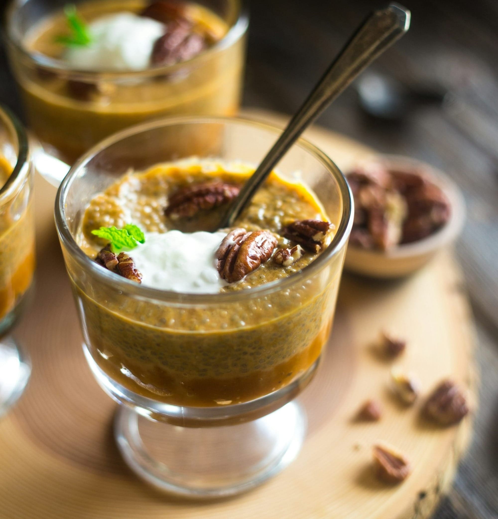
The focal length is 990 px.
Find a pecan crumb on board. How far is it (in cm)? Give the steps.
Location: (446, 403)
Endpoints: (443, 425), (451, 380)
Span in pixels = sqrt((451 - 443)**2 + (425 - 380)**2) = 46 px
True span ~ 1.5 cm
Distance from the camera = focal length * true span / span in pixels = 990 * 1.5 / 46 = 32.3 cm
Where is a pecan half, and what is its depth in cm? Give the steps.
Location: (199, 198)
Endpoints: (164, 209), (239, 187)
Span in pixels = sqrt((239 - 164)**2 + (209 - 187)**2) = 78 px
True span ~ 2.4 cm
Distance from the camera = focal length * true span / span in pixels = 990 * 2.4 / 78 = 30.5 cm
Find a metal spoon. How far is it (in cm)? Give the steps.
Location: (327, 92)
Endpoints: (218, 227), (399, 6)
Span in pixels = sqrt((399 - 218)**2 + (227 - 6)**2) = 286 px
True span ~ 8.3 cm
Distance from the camera = focal length * true span / span in pixels = 990 * 8.3 / 286 = 28.7 cm
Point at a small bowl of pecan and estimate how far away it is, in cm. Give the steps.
Location: (401, 215)
Endpoints: (363, 274), (431, 166)
Span in pixels = sqrt((431 - 363)**2 + (274 - 166)**2) = 128 px
True span ~ 5.0 cm
Distance from the camera = focal length * true span / span in pixels = 990 * 5.0 / 128 = 38.7 cm
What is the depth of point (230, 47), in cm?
37.2
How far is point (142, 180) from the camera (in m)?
0.309
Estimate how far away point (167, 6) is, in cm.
39.8
